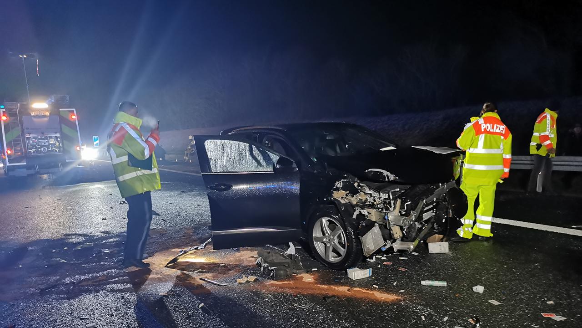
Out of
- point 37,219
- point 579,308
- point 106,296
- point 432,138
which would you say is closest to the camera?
point 579,308

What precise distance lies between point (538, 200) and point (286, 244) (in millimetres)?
5343

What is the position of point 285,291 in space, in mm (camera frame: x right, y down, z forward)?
(-56, 1258, 3709)

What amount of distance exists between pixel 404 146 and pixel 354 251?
6.41ft

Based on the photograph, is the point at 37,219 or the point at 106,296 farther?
the point at 37,219

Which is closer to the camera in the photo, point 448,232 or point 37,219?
point 448,232

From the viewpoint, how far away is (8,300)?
3.78 metres

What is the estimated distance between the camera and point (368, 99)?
32906 mm

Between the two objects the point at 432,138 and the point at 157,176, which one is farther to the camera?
the point at 432,138

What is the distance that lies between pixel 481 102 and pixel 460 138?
24017 millimetres

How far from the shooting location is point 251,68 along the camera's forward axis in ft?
160

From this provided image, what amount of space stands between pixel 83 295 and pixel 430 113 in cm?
2581

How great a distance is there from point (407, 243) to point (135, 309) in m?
2.75

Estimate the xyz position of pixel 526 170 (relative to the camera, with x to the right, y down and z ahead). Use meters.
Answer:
(6.74, 0.19, 10.77)

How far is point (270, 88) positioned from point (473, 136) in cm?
4333

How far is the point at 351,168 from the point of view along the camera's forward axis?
162 inches

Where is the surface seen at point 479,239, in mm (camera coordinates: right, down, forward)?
(2522, 1011, 5020)

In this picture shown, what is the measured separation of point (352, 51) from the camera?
35.7 m

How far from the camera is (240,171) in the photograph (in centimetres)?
470

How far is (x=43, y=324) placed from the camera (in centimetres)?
326

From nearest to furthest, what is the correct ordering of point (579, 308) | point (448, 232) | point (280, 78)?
1. point (579, 308)
2. point (448, 232)
3. point (280, 78)

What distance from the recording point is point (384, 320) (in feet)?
10.1

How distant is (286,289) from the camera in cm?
375
